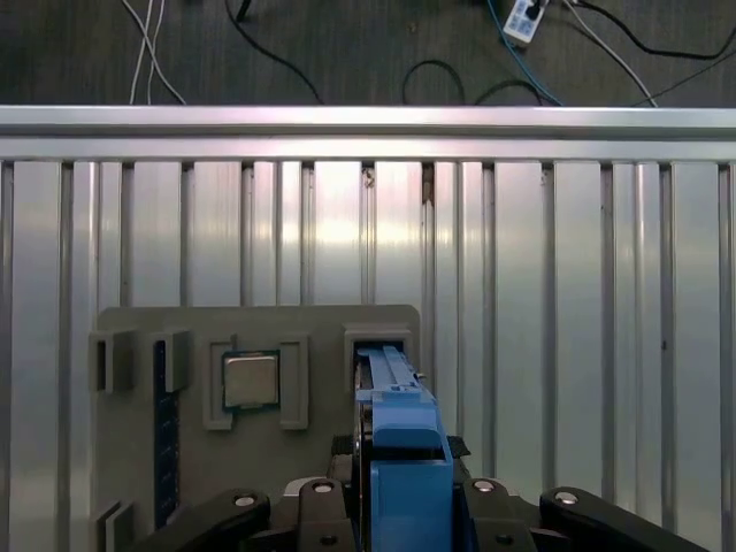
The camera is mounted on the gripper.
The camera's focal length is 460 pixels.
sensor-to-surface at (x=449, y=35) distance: 115.7 centimetres
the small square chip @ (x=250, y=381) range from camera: 28.1 centimetres
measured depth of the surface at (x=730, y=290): 30.5 centimetres
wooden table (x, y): not in view
